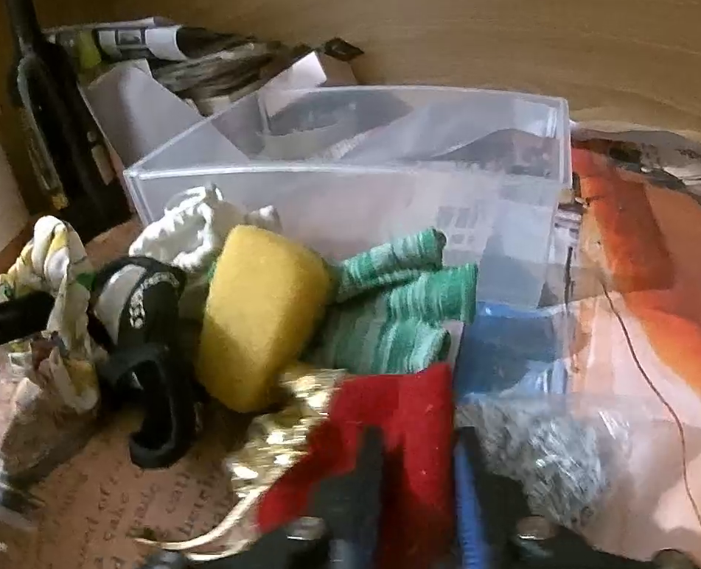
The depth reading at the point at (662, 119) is 0.332 metres.
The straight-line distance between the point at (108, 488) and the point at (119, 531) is 0.024 metres.
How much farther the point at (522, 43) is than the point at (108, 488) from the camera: 0.197 metres.
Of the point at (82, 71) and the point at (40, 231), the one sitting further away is the point at (82, 71).
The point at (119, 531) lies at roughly 0.143 metres from the camera.
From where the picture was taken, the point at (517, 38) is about 0.357 metres away.
